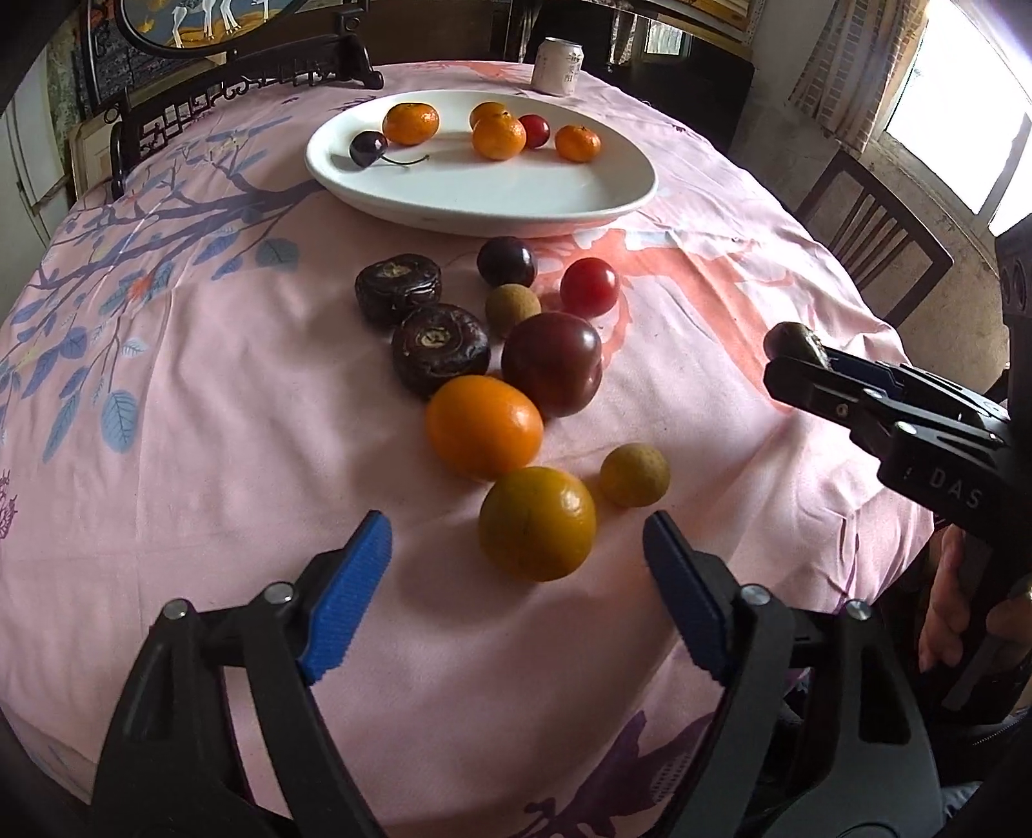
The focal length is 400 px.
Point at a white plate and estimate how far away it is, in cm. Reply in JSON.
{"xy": [516, 194], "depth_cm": 23.7}
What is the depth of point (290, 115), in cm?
30.7
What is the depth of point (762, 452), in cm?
15.8
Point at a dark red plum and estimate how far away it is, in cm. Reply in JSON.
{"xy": [552, 361], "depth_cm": 13.6}
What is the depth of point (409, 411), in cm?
15.1
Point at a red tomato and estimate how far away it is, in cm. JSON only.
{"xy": [589, 287], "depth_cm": 17.7}
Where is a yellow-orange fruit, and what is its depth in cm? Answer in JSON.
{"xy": [537, 523], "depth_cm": 10.6}
